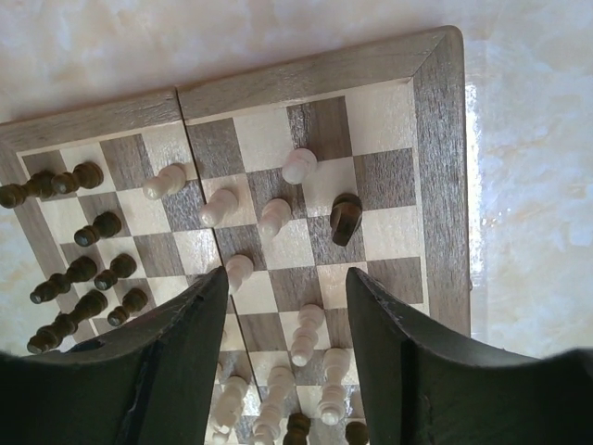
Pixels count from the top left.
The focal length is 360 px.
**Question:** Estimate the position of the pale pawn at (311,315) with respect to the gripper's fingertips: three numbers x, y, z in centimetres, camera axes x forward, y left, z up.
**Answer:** (7.1, -1.3, -3.4)

